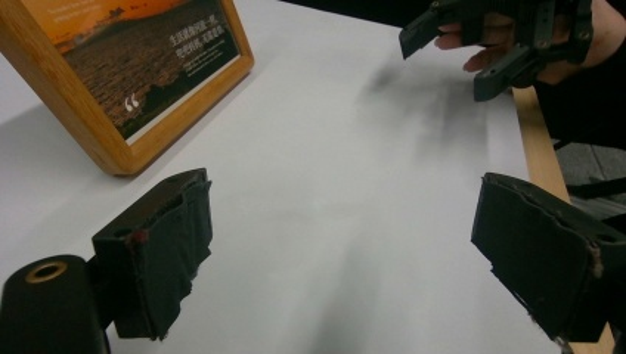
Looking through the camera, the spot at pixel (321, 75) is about 13 inches away.
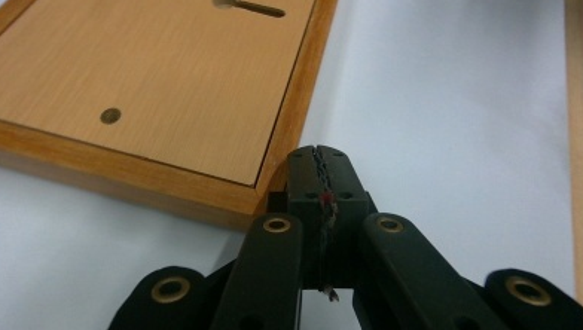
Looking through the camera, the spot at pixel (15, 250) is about 4 inches away.
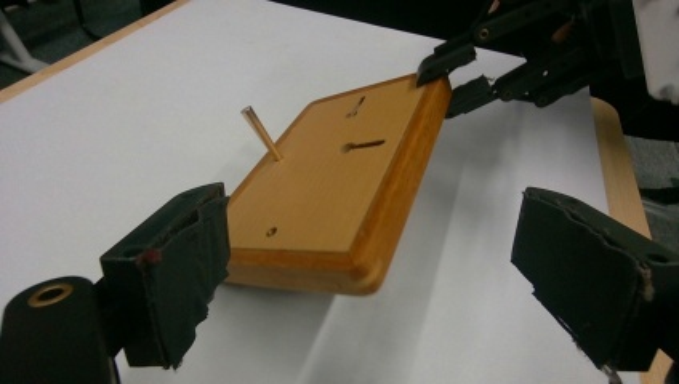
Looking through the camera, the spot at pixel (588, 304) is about 3 inches away.
